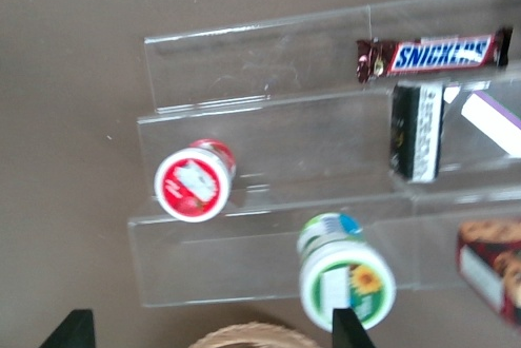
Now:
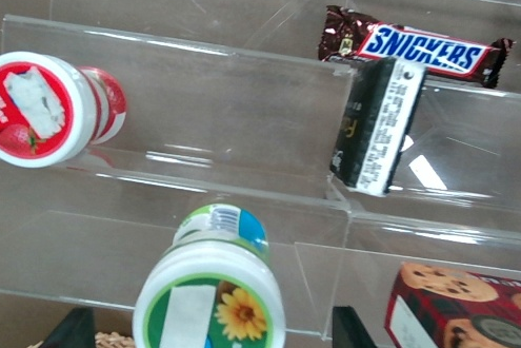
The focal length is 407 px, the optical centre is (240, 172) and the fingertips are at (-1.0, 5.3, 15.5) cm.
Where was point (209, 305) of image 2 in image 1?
[344, 279]
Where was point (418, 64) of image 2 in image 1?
[437, 82]
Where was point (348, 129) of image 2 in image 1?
[398, 139]
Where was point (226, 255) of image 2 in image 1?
[345, 248]
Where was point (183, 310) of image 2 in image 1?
[330, 285]
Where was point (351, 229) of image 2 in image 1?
[416, 209]
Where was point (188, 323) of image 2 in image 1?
[335, 291]
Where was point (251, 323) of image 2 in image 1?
[370, 283]
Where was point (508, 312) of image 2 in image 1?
out of view
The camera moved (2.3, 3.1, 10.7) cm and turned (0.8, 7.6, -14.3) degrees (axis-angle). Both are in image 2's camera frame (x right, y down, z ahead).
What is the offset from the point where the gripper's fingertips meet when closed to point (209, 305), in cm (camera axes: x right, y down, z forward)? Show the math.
Same point in image 1: (344, 279)
Lens distortion: small
Corrected for the turn = (344, 279) rotated by (-0.8, -7.6, 14.3) degrees = (259, 298)
Parallax in x = 259 - 209 = 50 px
Pixels from centre = 259 - 240 = 19 px
Depth = (focal length * move right - pixels from centre * move ahead) / parallax = (407 * 2.3 - 19 * 10.7) / 50 = (936.1 - 203.3) / 50 = 732.8 / 50 = 14.7 cm
Right of the camera = (x - centre x) * depth / focal length = (209 - 240) * 14.7 / 407 = -1.1 cm
Down from the camera = (y - centre y) * depth / focal length = (305 - 172) * 14.7 / 407 = 4.8 cm
Offset = (right, down, depth) - fingertips = (-1.1, 4.8, 14.7) - (-1.0, 5.3, 15.5) = (-0.1, -0.5, -0.8) cm
Would closing now pinch that exact spot? yes
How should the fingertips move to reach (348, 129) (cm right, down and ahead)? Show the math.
Same point in image 1: (398, 139)
Lens distortion: small
Corrected for the turn = (398, 139) rotated by (-0.8, -7.6, 14.3) degrees = (341, 178)
Parallax in y = 178 - 129 = 49 px
Pixels from centre = 178 - 172 = 6 px
Depth = (focal length * move down - pixels from centre * move ahead) / parallax = (407 * 3.1 - 6 * 10.7) / 49 = (1261.7 - 64.2) / 49 = 1197.5 / 49 = 24.4 cm
Right of the camera = (x - centre x) * depth / focal length = (348 - 240) * 24.4 / 407 = 6.5 cm
Down from the camera = (y - centre y) * depth / focal length = (129 - 172) * 24.4 / 407 = -2.6 cm
Offset = (right, down, depth) - fingertips = (6.5, -2.6, 24.4) - (-1.0, 5.3, 15.5) = (7.5, -7.9, 8.9) cm
Would closing now pinch that exact spot? no
